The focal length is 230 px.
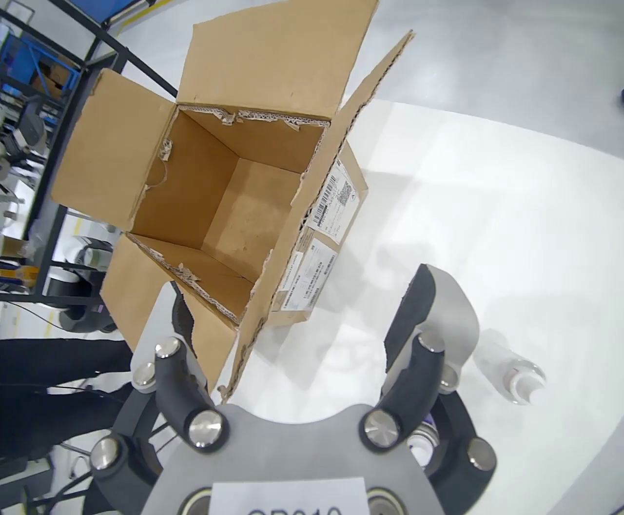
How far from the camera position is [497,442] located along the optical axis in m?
0.249

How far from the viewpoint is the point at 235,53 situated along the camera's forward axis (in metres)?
0.281

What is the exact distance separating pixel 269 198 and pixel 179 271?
208mm

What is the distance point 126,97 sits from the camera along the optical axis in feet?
1.124

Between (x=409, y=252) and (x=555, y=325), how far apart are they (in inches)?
6.97

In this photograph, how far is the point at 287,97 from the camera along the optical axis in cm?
24.5

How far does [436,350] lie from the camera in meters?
0.070

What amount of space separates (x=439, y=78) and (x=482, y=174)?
915mm

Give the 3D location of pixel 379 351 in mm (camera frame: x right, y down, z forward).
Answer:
(105, 129, 326)

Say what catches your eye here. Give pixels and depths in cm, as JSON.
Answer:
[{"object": "box", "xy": [228, 204], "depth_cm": 49.3}, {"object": "pale bottle", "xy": [516, 377], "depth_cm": 17.0}]

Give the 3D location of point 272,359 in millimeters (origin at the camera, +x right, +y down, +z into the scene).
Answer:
(-55, 174, 407)

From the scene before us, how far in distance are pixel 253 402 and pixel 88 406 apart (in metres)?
0.691

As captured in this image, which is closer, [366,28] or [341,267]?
[366,28]

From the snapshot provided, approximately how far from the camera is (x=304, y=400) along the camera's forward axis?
370mm

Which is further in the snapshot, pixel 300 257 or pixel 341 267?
pixel 341 267

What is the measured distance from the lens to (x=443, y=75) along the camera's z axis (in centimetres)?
88.2

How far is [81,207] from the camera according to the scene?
1.170 feet

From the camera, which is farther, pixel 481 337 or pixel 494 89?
pixel 494 89
